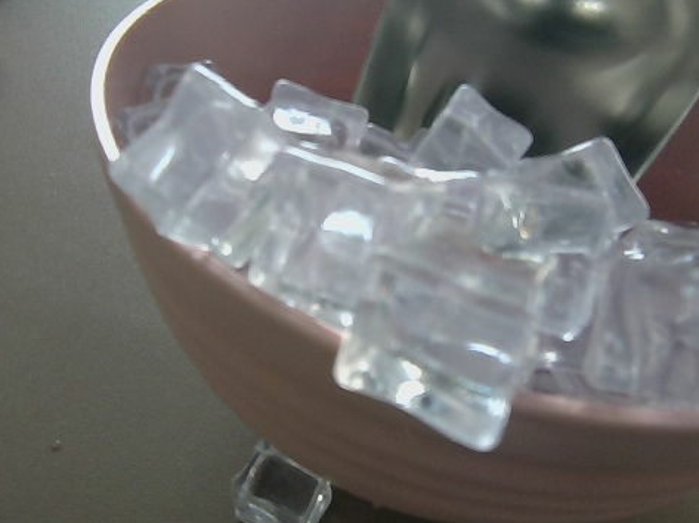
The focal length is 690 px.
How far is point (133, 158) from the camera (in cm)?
12.6
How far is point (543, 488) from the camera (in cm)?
11.9
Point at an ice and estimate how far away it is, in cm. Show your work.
Pixel: (281, 500)
Edges: (238, 474), (320, 517)
Span in the image = √((320 - 238)² + (517 - 474)²) = 93 px
Actual span ≈ 2.9 cm
Distance from the camera = focal length × actual span / span in the image = 690 × 2.9 / 93 = 21.5 cm
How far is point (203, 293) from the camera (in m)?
0.119
